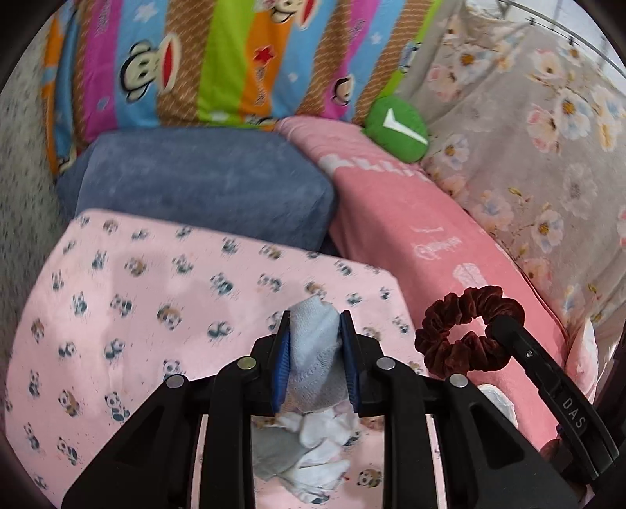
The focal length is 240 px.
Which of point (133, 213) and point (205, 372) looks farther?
point (133, 213)

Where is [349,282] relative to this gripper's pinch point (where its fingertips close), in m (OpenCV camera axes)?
(0.057, 0.012, 0.302)

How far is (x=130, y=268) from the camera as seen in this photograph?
0.28 meters

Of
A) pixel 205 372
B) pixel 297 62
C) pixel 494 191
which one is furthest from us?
pixel 494 191

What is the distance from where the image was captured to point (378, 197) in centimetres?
63.1

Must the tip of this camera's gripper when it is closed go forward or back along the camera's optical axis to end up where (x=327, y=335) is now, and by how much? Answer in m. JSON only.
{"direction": "back", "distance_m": 0.022}

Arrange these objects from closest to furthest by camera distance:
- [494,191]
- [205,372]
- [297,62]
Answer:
1. [205,372]
2. [297,62]
3. [494,191]

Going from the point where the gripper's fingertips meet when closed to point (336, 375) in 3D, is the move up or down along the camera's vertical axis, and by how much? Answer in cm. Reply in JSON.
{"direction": "down", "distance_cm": 2.2}

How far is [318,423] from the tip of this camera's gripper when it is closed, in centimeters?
15.9

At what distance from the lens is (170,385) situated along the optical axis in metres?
0.06

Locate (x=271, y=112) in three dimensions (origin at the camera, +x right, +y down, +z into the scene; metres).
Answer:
(-0.177, -0.540, 0.773)

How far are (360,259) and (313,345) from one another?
0.57 m

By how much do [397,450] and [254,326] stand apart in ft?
0.93

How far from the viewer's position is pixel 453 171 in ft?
3.19

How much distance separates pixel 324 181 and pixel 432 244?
361mm

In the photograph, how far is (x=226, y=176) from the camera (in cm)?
53.2

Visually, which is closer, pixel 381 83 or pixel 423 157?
pixel 381 83

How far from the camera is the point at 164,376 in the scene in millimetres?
209

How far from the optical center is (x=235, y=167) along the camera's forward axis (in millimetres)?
577

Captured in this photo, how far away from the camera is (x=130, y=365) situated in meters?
0.20

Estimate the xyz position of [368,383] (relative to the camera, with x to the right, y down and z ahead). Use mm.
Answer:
(17, 42, 71)

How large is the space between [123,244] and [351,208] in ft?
1.83

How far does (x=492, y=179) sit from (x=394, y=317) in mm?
871

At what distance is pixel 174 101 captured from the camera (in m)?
0.51

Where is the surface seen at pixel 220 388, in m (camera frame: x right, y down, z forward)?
(-0.032, 0.043, 0.065)

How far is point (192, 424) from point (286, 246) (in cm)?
69.6

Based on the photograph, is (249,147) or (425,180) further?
(425,180)
